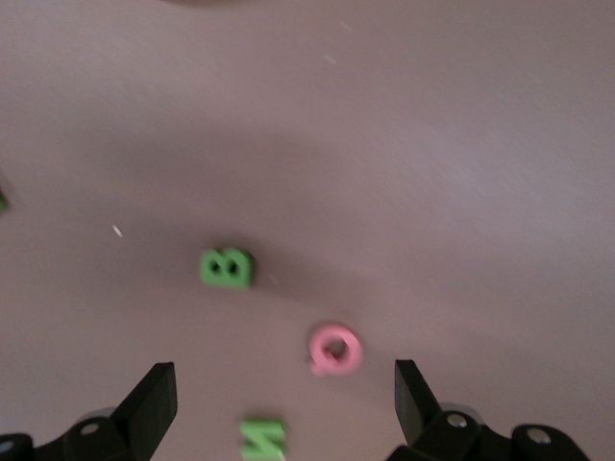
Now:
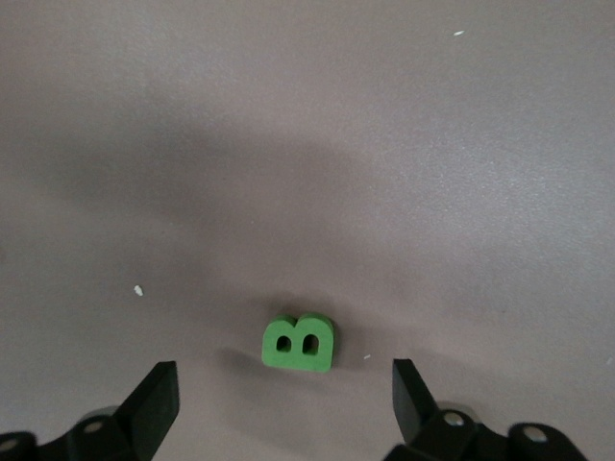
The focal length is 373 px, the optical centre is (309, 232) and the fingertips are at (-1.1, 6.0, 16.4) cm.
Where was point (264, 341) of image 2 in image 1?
[200, 264]
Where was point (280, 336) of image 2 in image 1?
[212, 262]
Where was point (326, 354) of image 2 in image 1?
[245, 278]
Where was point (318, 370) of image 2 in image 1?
[239, 287]
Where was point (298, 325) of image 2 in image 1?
[225, 255]
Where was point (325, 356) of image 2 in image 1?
[245, 279]
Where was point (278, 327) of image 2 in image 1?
[210, 255]
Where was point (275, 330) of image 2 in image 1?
[208, 257]
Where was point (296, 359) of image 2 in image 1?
[223, 279]
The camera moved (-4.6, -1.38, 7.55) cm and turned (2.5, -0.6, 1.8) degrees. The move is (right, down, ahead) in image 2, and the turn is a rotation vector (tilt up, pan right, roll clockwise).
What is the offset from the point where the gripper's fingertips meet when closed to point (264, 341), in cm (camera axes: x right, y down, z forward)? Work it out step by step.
In image 1: (200, 264)
Lens distortion: small
Without the rotation = (200, 264) rotated by (-2.5, 0.6, -1.8) degrees = (205, 284)
Disparity in x = 205 - 264 = -59 px
Pixels from centre = 205 - 309 = -104 px
Depth = (focal length * move right - pixels from centre * move ahead) / disparity = (373 * (-4.6) - (-104) * 7.55) / (-59) = (-1715.8 - (-785.2)) / (-59) = -930.6 / (-59) = 15.8 cm
Right of the camera = (x - centre x) * depth / focal length = (264 - 309) * 15.8 / 373 = -1.9 cm
Down from the camera = (y - centre y) * depth / focal length = (341 - 232) * 15.8 / 373 = 4.6 cm
Offset = (right, down, depth) - fingertips = (-1.9, 4.6, 15.8) - (-1.1, 6.0, 16.4) = (-0.8, -1.4, -0.6) cm
Between the fingers? maybe
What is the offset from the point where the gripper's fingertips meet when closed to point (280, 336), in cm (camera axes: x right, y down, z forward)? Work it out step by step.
In image 1: (212, 262)
Lens distortion: small
Without the rotation = (212, 262) rotated by (-2.5, 0.6, -1.8) degrees = (217, 281)
Disparity in x = 217 - 280 = -63 px
Pixels from centre = 217 - 309 = -92 px
Depth = (focal length * move right - pixels from centre * move ahead) / disparity = (373 * (-4.6) - (-92) * 7.55) / (-63) = (-1715.8 - (-694.6)) / (-63) = -1021.2 / (-63) = 16.2 cm
Right of the camera = (x - centre x) * depth / focal length = (280 - 309) * 16.2 / 373 = -1.3 cm
Down from the camera = (y - centre y) * depth / focal length = (336 - 232) * 16.2 / 373 = 4.5 cm
Offset = (right, down, depth) - fingertips = (-1.3, 4.5, 16.2) - (-1.1, 6.0, 16.4) = (-0.2, -1.5, -0.2) cm
Between the fingers? maybe
